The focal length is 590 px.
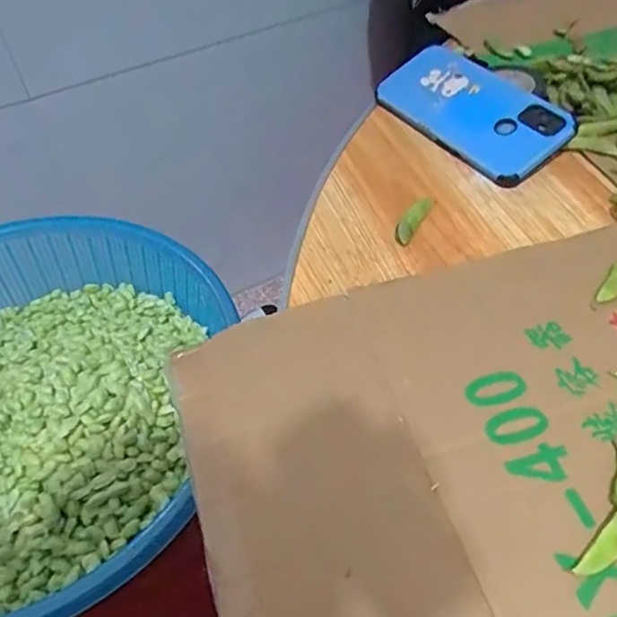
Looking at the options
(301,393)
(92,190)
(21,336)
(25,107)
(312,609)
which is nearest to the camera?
(312,609)

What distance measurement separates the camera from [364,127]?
49.8cm

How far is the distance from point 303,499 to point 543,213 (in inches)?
10.84

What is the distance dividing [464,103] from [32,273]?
47.8 centimetres

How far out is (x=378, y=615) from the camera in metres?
0.261

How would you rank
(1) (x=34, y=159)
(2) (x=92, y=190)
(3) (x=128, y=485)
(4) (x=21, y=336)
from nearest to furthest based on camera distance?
(3) (x=128, y=485)
(4) (x=21, y=336)
(1) (x=34, y=159)
(2) (x=92, y=190)

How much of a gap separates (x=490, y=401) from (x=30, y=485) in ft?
1.174

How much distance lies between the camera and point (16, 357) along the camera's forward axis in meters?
0.596

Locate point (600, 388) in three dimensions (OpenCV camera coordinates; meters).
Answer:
(0.164, 0.045, 0.328)

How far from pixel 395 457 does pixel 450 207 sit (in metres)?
0.207

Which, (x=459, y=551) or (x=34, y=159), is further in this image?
(x=34, y=159)

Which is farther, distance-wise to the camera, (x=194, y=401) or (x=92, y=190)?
(x=92, y=190)

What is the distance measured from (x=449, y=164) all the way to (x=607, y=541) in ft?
0.969

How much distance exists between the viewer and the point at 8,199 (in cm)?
117.4

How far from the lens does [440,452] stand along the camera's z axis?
30.7cm

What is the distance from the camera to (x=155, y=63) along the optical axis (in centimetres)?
89.4

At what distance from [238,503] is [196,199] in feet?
3.771

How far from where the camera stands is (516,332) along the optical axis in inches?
13.92

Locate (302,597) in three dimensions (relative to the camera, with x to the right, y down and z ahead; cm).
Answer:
(-0.3, 13.1, 26.6)

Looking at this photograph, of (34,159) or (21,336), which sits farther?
(34,159)

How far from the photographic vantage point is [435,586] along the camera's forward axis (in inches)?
10.58

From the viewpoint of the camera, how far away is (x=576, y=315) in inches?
14.07

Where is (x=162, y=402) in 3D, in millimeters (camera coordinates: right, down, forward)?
(-126, 81, 508)
